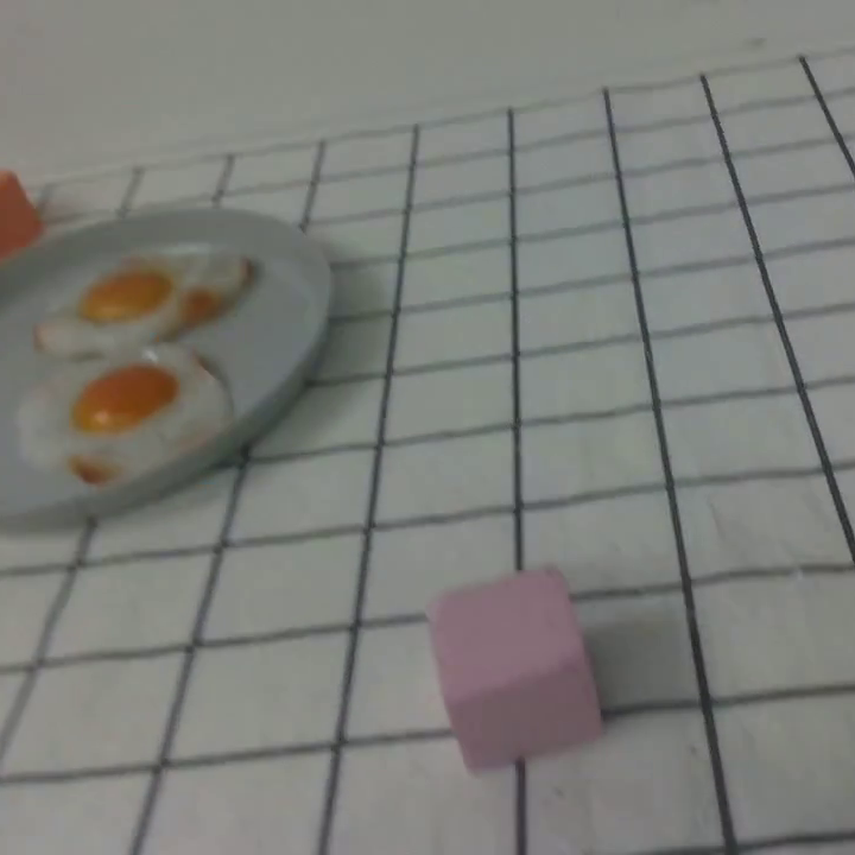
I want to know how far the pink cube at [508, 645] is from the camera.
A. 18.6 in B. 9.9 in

B

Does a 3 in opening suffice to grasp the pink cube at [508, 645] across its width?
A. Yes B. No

A

